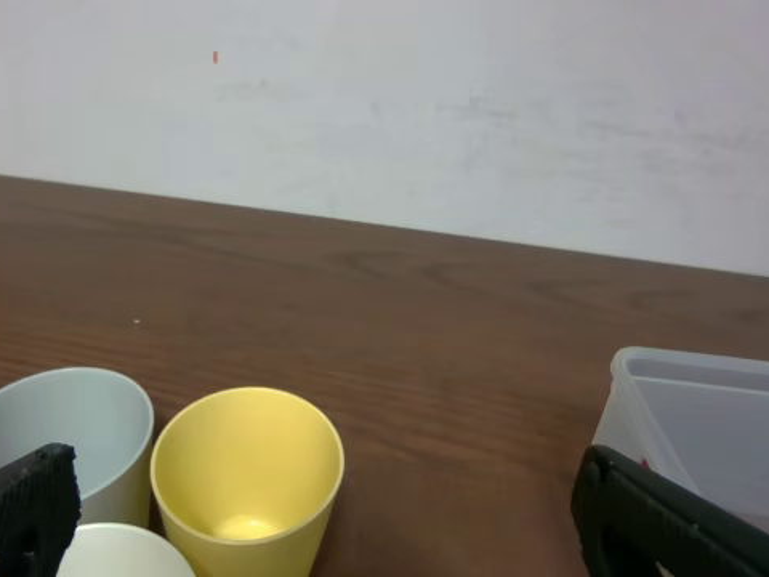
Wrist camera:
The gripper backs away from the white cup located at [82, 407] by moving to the right.
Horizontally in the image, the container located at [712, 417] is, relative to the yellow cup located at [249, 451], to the right.
